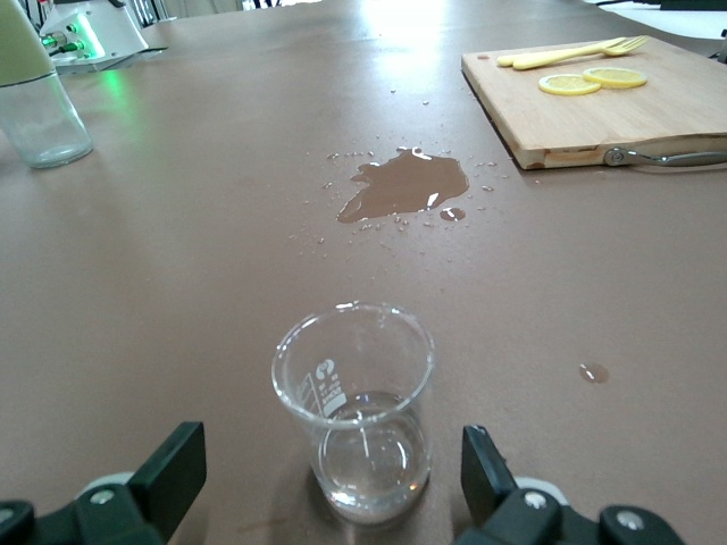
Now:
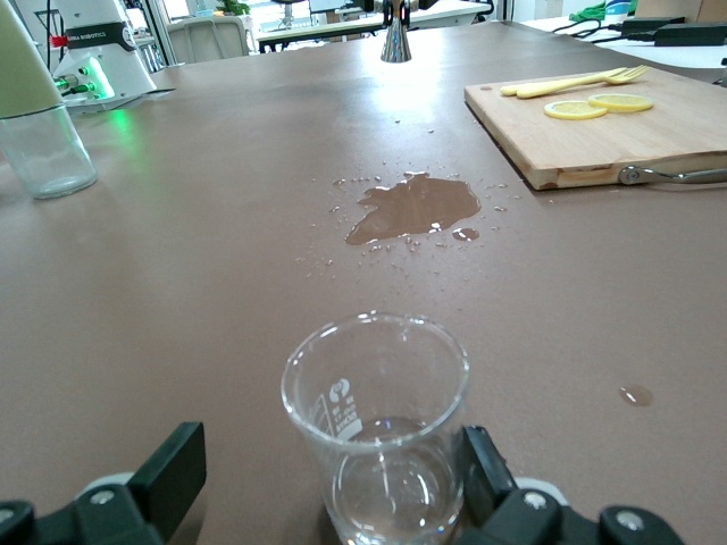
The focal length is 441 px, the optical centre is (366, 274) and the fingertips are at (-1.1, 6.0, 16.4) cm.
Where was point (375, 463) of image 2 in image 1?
[353, 436]
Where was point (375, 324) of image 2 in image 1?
[355, 312]
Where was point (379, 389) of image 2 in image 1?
[361, 368]
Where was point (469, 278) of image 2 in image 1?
[453, 259]
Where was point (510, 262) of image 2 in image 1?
[492, 244]
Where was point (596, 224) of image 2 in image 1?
[578, 206]
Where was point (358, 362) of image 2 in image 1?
[341, 345]
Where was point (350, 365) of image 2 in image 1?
[333, 348]
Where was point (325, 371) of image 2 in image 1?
[311, 354]
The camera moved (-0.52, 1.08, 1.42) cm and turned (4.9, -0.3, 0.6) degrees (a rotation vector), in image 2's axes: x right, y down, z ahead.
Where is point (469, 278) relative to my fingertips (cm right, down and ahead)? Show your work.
Same point in image 1: (453, 259)
Lens distortion: small
With the camera's turn undone = (453, 259) rotated by (-4.9, 0.3, -0.6) degrees = (455, 296)
Parallax in y = 296 - 278 = 18 px
Pixels from centre = 296 - 274 = 22 px
Depth = (focal length * move down - pixels from centre * move ahead) / parallax = (441 * 1.08 - 22 * 1.42) / 18 = (476.28 - 31.24) / 18 = 445.04 / 18 = 24.7 cm
Right of the camera = (x - centre x) * depth / focal length = (469 - 366) * 24.7 / 441 = 5.8 cm
Down from the camera = (y - centre y) * depth / focal length = (278 - 274) * 24.7 / 441 = 0.2 cm
From the fingertips = (right, down, depth) - fingertips = (5.8, 0.2, 24.7) - (-1.1, 6.0, 16.4) = (6.9, -5.8, 8.3) cm
Between the fingers? no
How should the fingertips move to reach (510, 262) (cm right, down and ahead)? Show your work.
Same point in image 1: (492, 244)
Lens distortion: small
With the camera's turn undone = (492, 244) rotated by (-4.9, 0.3, -0.6) degrees = (494, 280)
Parallax in y = 280 - 262 = 18 px
Pixels from centre = 280 - 274 = 6 px
Depth = (focal length * move down - pixels from centre * move ahead) / parallax = (441 * 1.08 - 6 * 1.42) / 18 = (476.28 - 8.52) / 18 = 467.76 / 18 = 26.0 cm
Right of the camera = (x - centre x) * depth / focal length = (510 - 366) * 26.0 / 441 = 8.5 cm
Down from the camera = (y - centre y) * depth / focal length = (262 - 274) * 26.0 / 441 = -0.7 cm
From the fingertips = (right, down, depth) - fingertips = (8.5, -0.7, 26.0) - (-1.1, 6.0, 16.4) = (9.6, -6.7, 9.6) cm
Between the fingers? no
